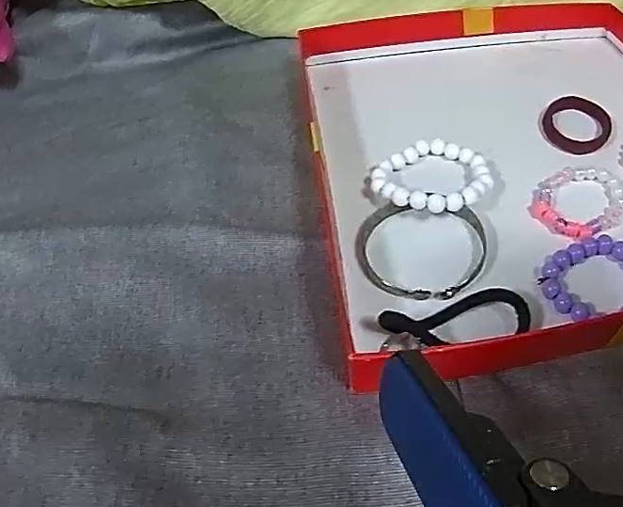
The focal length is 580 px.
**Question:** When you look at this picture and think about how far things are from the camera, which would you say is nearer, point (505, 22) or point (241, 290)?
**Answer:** point (241, 290)

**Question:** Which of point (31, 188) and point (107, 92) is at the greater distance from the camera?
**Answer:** point (107, 92)

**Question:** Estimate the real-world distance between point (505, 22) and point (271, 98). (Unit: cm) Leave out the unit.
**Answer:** 19.2

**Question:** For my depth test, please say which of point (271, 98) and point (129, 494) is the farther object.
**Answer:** point (271, 98)

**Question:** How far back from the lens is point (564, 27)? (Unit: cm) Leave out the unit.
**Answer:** 40.4

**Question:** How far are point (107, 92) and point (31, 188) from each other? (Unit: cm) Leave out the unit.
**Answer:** 12.7

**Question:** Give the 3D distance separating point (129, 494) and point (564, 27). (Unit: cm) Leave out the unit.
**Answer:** 43.1

